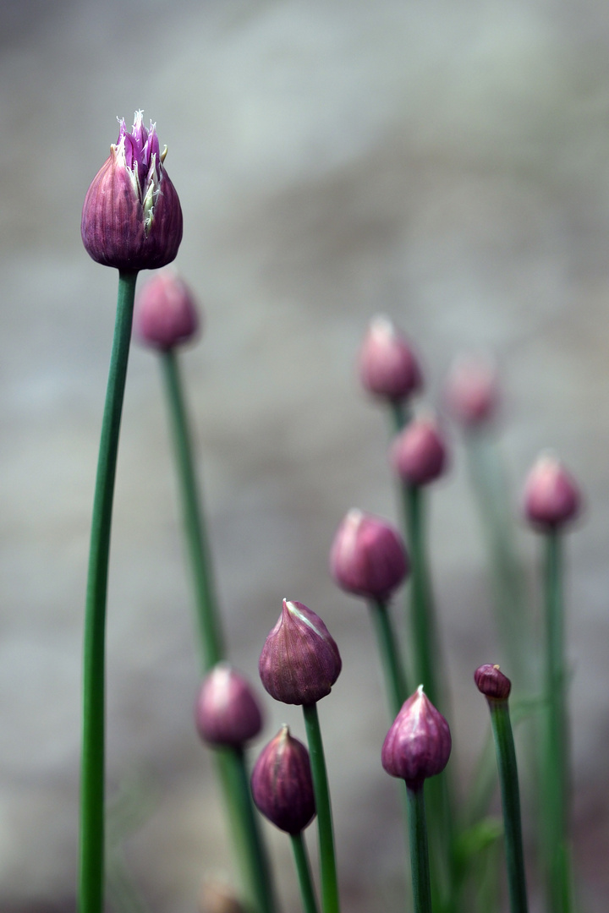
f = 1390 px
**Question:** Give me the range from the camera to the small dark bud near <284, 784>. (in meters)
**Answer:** Approximately 0.195 m.

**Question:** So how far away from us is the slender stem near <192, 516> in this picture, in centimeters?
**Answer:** Approximately 26.9 cm.

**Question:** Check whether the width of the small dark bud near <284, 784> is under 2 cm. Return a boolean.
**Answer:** True

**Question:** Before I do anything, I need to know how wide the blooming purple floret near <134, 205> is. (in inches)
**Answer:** Approximately 0.5 in.

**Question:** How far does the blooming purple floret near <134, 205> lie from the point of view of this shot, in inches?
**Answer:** Approximately 7.1 in.

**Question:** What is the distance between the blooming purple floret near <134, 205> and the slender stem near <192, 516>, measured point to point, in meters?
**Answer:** Approximately 0.100 m.

